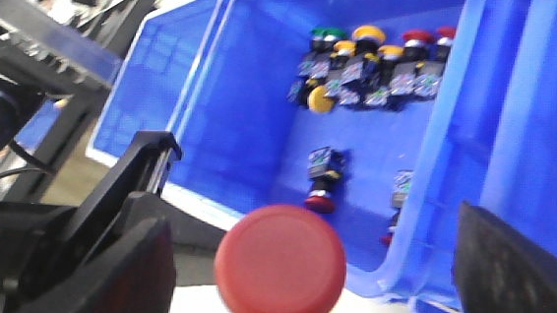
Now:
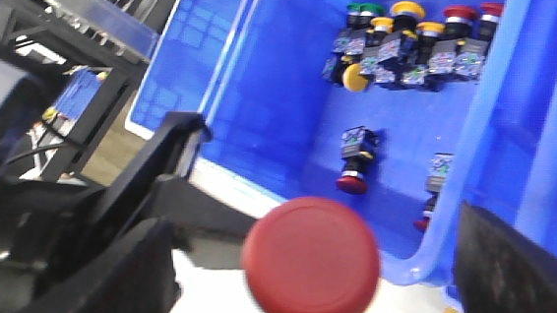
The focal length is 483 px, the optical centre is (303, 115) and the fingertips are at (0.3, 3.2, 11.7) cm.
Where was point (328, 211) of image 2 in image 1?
[296, 217]
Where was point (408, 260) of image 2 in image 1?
[375, 272]
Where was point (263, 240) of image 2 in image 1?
[238, 245]
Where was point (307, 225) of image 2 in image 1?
[279, 230]
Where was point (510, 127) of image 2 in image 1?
[465, 142]
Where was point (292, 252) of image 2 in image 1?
[265, 255]
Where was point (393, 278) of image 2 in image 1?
[360, 290]
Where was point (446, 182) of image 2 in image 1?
[408, 195]
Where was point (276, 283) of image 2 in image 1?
[247, 286]
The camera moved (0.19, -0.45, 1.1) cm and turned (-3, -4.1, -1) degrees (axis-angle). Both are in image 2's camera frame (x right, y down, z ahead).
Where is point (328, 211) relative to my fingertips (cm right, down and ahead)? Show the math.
Same point in image 1: (296, 217)
Lens distortion: small
Without the rotation = (296, 217) rotated by (3, 4.1, 1) degrees = (329, 191)
Shift in y = 191 - 211 = -20 px
Pixels from centre = 191 - 115 = 76 px
Depth = (focal length × move down - pixels from centre × move ahead) / shift = (483 × (-0.45) - 76 × 1.1) / (-20) = (-217.35 - 83.6) / (-20) = -300.95 / (-20) = 15.0 cm
Right of the camera = (x - centre x) × depth / focal length = (328 - 303) × 15.0 / 483 = 0.8 cm
Down from the camera = (y - centre y) × depth / focal length = (211 - 115) × 15.0 / 483 = 3.0 cm
Offset = (right, down, depth) - fingertips = (0.8, 3.0, 15.0) - (0.3, 3.2, 11.7) = (0.5, -0.2, 3.3) cm
Between the fingers? no
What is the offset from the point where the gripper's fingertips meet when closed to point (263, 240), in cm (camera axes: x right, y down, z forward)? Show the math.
Same point in image 1: (238, 245)
Lens distortion: small
Without the rotation = (238, 245) rotated by (3, 4.1, 1) degrees = (272, 217)
Shift in y = 217 - 240 = -23 px
Pixels from centre = 217 - 115 = 102 px
Depth = (focal length × move down - pixels from centre × move ahead) / shift = (483 × (-0.45) - 102 × 1.1) / (-23) = (-217.35 - 112.2) / (-23) = -329.55 / (-23) = 14.3 cm
Right of the camera = (x - centre x) × depth / focal length = (263 - 303) × 14.3 / 483 = -1.2 cm
Down from the camera = (y - centre y) × depth / focal length = (240 - 115) × 14.3 / 483 = 3.7 cm
Offset = (right, down, depth) - fingertips = (-1.2, 3.7, 14.3) - (0.3, 3.2, 11.7) = (-1.5, 0.5, 2.6) cm
Between the fingers? no
